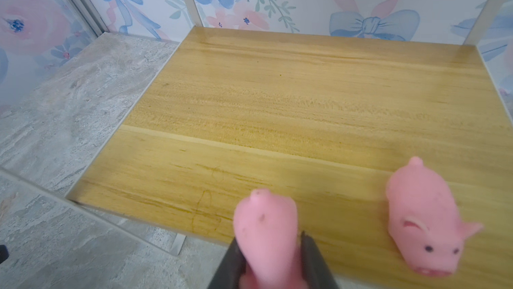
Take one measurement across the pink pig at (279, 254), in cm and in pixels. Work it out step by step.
Actual size ≈ 2.0 cm
Edge pixels: (245, 258), (300, 253)
Size in pixels = √((300 − 245)² + (258 − 253)²) = 55 px
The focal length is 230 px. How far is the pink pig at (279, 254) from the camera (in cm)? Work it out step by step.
Distance from the camera = focal length × actual size / size in pixels = 230 × 2.0 / 55 = 8.4 cm
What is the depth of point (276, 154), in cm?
15.9
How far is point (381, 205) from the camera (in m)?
0.134
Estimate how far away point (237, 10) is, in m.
0.466
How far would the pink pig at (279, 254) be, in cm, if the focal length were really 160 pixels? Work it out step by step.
Distance from the camera = focal length × actual size / size in pixels = 160 × 2.0 / 55 = 5.8 cm
